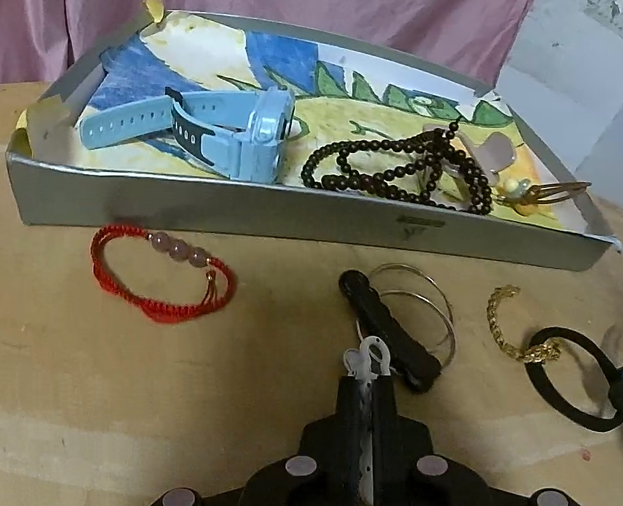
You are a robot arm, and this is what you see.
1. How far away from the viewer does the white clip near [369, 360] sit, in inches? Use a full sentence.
From the lens, the white clip near [369, 360] is about 5.1 in away.
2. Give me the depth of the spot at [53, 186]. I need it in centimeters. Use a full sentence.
The spot at [53, 186] has a depth from the camera of 13.0 cm.
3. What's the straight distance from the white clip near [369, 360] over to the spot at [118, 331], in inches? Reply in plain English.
Straight-line distance, the white clip near [369, 360] to the spot at [118, 331]: 3.6 in.
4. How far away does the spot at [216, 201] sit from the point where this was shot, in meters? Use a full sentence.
From where the picture was taken, the spot at [216, 201] is about 0.149 m away.
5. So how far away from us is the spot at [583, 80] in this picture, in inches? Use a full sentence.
The spot at [583, 80] has a depth from the camera of 31.2 in.
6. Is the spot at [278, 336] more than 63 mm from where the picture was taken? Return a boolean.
true
